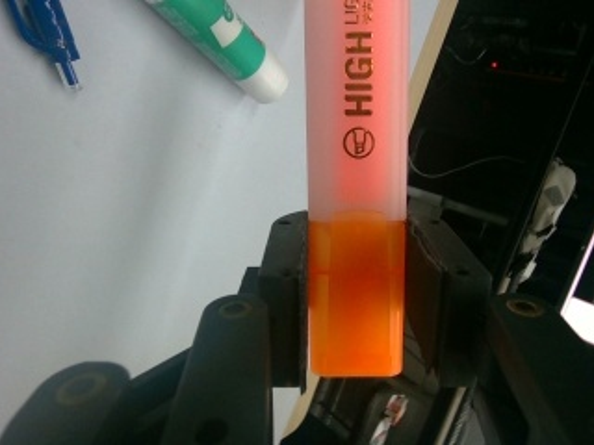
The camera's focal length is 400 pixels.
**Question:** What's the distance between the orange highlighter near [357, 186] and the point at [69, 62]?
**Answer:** 13.1cm

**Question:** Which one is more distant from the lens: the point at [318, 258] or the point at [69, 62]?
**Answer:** the point at [69, 62]

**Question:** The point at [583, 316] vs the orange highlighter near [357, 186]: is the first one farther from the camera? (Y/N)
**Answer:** Y

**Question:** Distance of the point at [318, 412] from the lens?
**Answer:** 212.1cm

